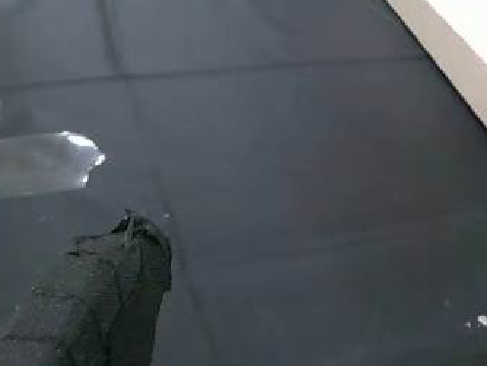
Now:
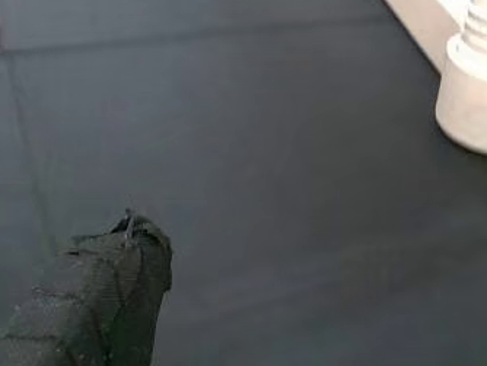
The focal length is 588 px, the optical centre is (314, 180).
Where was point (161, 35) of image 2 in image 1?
[241, 66]
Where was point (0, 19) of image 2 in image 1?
[119, 51]
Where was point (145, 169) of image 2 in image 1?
[230, 161]
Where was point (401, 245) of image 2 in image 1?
[417, 220]
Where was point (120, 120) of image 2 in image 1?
[211, 127]
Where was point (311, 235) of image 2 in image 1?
[350, 210]
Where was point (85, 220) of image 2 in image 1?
[188, 192]
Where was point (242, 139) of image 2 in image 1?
[302, 143]
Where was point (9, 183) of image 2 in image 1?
[134, 165]
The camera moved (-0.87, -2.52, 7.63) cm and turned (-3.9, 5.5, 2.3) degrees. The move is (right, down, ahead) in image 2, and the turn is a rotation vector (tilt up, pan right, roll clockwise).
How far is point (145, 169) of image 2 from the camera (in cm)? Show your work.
In image 1: (230, 161)
Lens distortion: small
Corrected for the turn = (230, 161) rotated by (3.9, -5.5, -2.3) degrees = (169, 125)
Disparity in y = 125 − 169 = -44 px
Pixels from centre = 125 − 180 = -55 px
Depth = (focal length × move down − pixels from centre × move ahead) / disparity = (588 × (-2.52) − (-55) × 7.63) / (-44) = (-1481.76 − (-419.65)) / (-44) = -1062.11 / (-44) = 24.1 cm
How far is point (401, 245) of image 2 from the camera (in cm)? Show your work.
In image 1: (417, 220)
Lens distortion: small
Corrected for the turn = (417, 220) rotated by (3.9, -5.5, -2.3) degrees = (360, 177)
Disparity in y = 177 − 245 = -68 px
Pixels from centre = 177 − 180 = -3 px
Depth = (focal length × move down − pixels from centre × move ahead) / disparity = (588 × (-2.52) − (-3) × 7.63) / (-68) = (-1481.76 − (-22.89)) / (-68) = -1458.87 / (-68) = 21.5 cm
